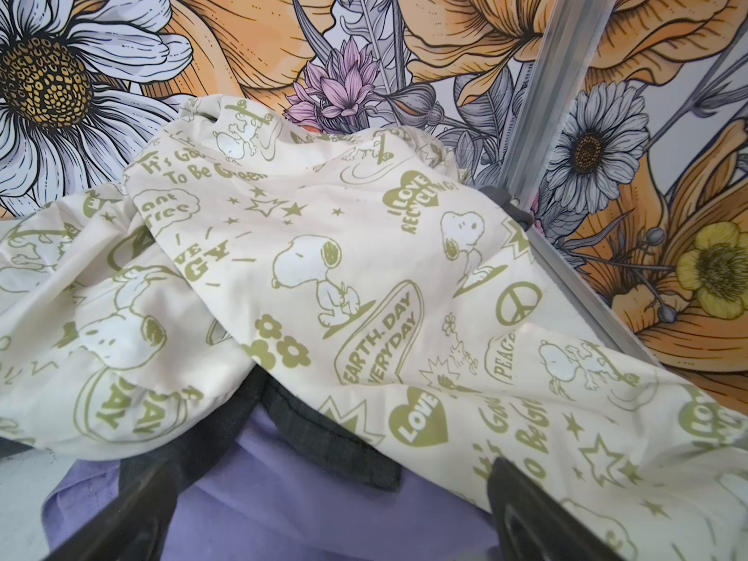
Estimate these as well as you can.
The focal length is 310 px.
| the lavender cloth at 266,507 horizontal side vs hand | left |
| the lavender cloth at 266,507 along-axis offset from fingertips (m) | 0.031 |
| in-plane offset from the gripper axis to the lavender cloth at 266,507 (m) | left by 0.029, then down by 0.065 |
